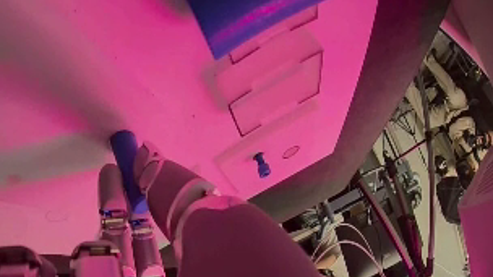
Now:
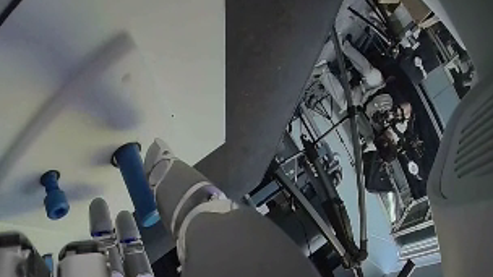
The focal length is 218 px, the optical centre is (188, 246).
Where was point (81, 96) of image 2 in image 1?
[289, 120]
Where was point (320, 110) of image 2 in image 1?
[403, 125]
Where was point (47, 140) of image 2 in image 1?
[267, 136]
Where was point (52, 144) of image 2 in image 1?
[267, 139]
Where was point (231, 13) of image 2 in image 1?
[354, 87]
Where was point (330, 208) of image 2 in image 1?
[403, 223]
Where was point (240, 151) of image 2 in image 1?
[337, 160]
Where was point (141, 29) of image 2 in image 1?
[319, 96]
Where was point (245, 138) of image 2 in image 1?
[344, 151]
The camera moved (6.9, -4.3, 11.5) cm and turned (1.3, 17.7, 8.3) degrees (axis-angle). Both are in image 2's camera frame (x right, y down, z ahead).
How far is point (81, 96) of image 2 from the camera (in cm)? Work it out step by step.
Same point in image 1: (289, 120)
Lens distortion: too large to triangulate
Depth ≈ 8.3 cm
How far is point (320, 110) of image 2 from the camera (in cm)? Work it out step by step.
Same point in image 1: (403, 125)
Lens distortion: too large to triangulate
Depth ≈ 216.0 cm
